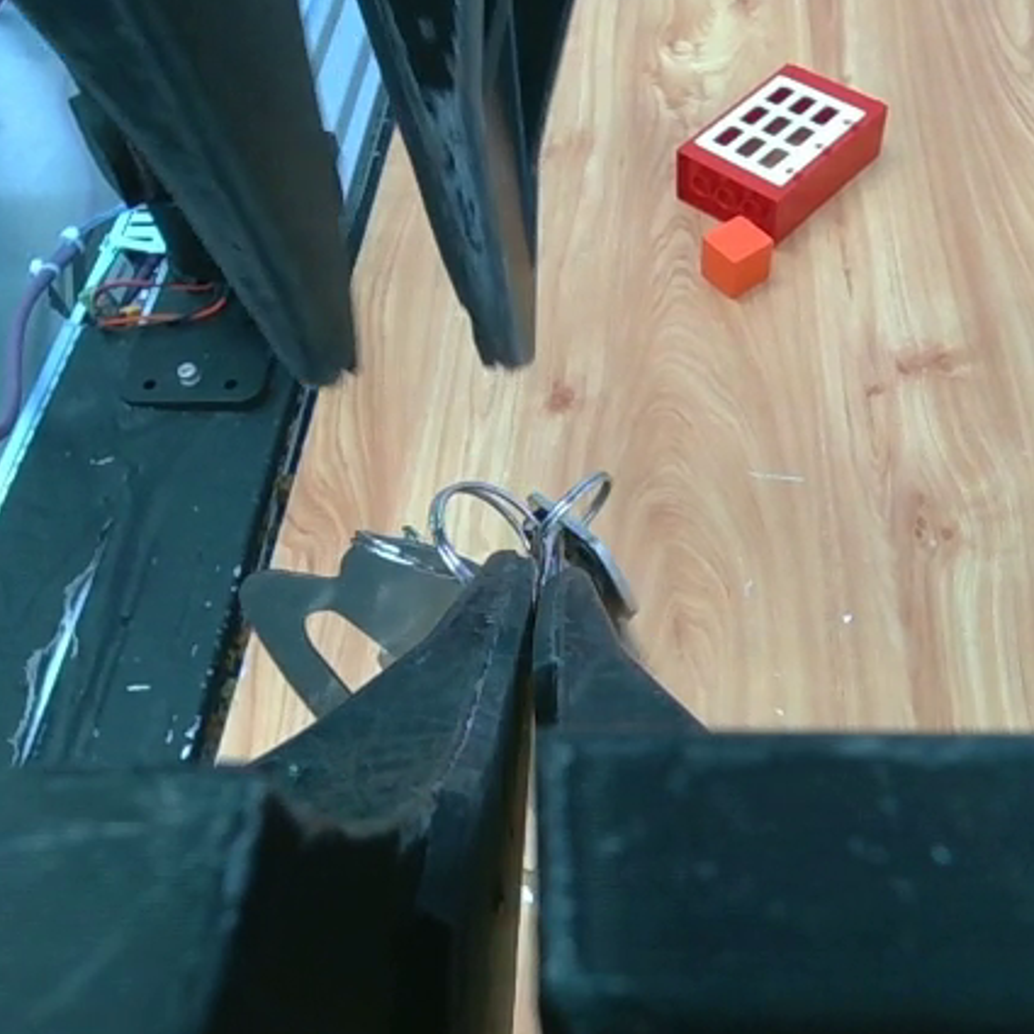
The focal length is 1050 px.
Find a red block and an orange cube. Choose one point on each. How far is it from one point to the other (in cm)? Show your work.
Red block: pixel (784, 142), depth ≈ 52.9 cm
Orange cube: pixel (735, 259), depth ≈ 49.7 cm
Difference in the image plane ≈ 7.2 cm
Depth difference = 52.9 - 49.7 = 3.2 cm
Total distance = √(difference in the image plane² + depth difference²) = √(7.2² + 3.2²) = 7.9 cm
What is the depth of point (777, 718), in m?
0.385
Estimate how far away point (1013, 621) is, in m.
0.401
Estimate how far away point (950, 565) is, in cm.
41.7
